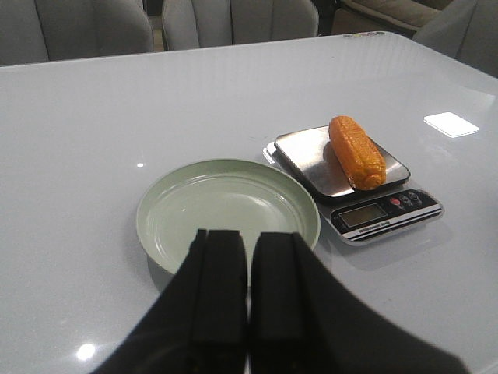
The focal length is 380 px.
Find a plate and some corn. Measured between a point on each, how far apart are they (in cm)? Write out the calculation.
Plate: at (250, 198), depth ≈ 46.6 cm
Corn: at (362, 161), depth ≈ 42.7 cm
Gap in the image plane ≈ 13.3 cm
Depth gap = 46.6 - 42.7 = 3.9 cm
Distance = sqrt(gap in the image plane^2 + depth gap^2) = sqrt(13.3^2 + 3.9^2) = 13.9 cm
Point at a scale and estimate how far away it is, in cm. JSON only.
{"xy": [363, 217], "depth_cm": 42.8}
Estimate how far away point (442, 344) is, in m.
0.340
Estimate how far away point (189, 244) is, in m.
0.398
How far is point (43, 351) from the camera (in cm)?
31.4
